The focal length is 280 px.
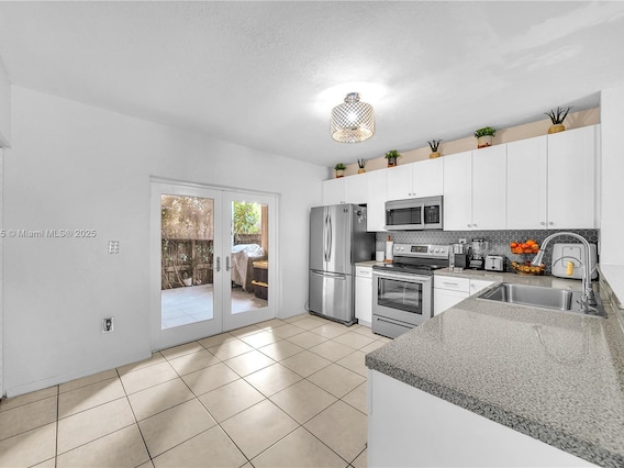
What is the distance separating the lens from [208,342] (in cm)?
332

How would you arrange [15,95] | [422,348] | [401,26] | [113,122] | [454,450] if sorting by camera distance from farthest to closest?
[113,122], [15,95], [401,26], [422,348], [454,450]

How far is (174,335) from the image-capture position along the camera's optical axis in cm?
317

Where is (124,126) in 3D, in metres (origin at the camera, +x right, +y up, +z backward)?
(-1.88, 1.08, -2.77)

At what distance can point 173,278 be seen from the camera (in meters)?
3.20

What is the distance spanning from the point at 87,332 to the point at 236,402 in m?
1.59

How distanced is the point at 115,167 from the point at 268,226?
201 centimetres

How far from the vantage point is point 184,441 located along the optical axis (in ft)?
5.77

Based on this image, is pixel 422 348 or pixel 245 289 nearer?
pixel 422 348

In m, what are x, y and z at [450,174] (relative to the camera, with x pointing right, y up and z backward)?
(1.63, 0.71, -3.32)

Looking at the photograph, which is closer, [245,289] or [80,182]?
[80,182]

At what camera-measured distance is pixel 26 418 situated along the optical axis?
1.95m

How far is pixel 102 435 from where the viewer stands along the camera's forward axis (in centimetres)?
179

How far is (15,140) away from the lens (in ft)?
7.29

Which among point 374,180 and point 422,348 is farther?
point 374,180

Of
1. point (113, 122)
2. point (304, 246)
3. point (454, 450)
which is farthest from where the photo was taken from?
point (304, 246)

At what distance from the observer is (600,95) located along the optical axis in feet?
7.83

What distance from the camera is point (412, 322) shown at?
330cm

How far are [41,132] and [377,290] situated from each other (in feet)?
12.4

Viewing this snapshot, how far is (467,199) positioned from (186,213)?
328 cm

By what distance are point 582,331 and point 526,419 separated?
855mm

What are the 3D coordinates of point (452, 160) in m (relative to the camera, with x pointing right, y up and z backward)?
(1.64, 0.86, -3.31)

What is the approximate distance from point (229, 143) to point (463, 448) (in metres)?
3.65
